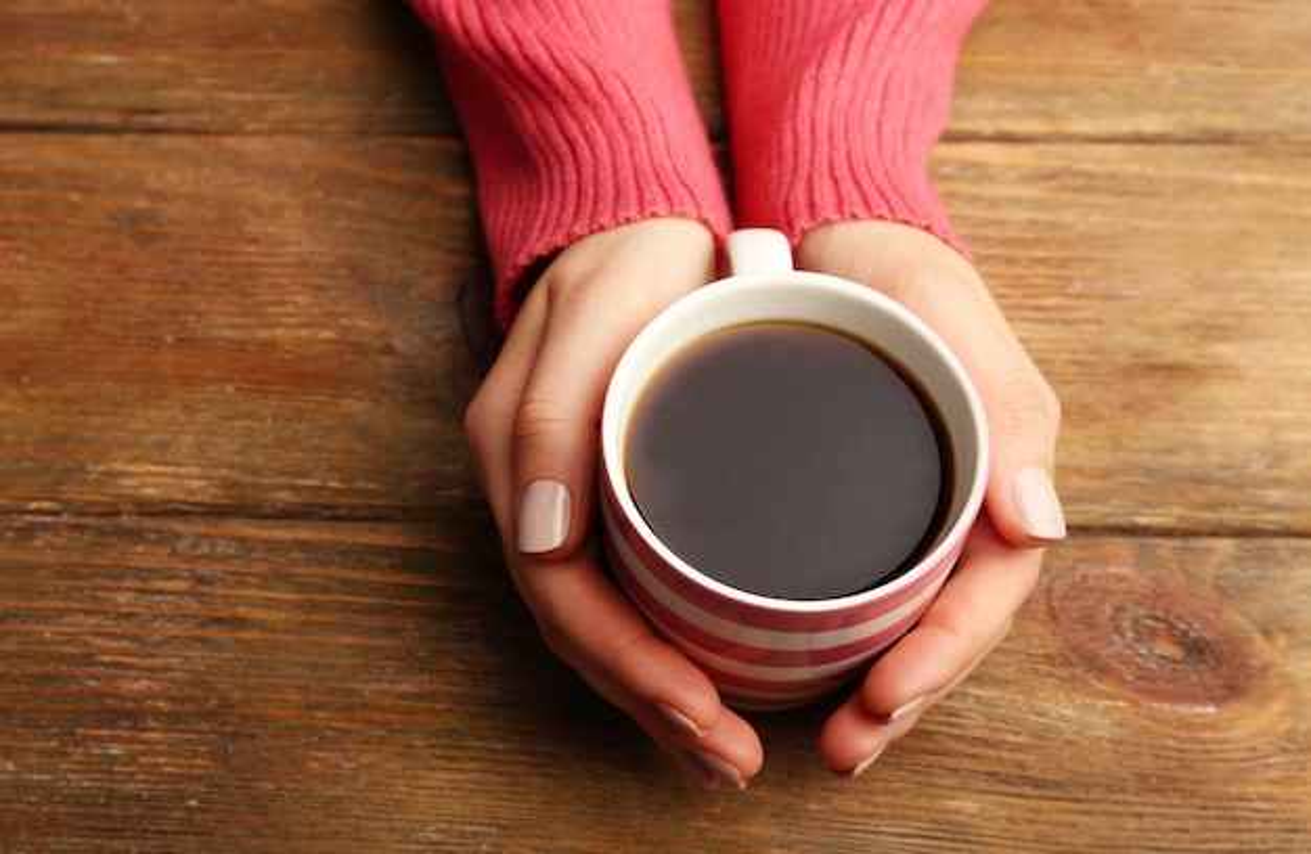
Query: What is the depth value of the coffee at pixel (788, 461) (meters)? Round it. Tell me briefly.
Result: The coffee at pixel (788, 461) is at a depth of 0.43m.
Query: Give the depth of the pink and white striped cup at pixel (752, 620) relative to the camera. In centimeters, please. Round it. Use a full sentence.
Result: The pink and white striped cup at pixel (752, 620) is at a depth of 40cm.
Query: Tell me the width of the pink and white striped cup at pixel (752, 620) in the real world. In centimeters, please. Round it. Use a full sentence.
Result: The real-world width of the pink and white striped cup at pixel (752, 620) is close to 9cm.
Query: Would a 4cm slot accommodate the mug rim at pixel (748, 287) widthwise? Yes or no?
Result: no
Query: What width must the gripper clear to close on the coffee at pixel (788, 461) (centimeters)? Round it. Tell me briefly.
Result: The coffee at pixel (788, 461) measures 8cm across.
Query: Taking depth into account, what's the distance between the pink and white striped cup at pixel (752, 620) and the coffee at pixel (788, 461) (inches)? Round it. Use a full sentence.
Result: The segment joining the pink and white striped cup at pixel (752, 620) and the coffee at pixel (788, 461) has a length of 2in.
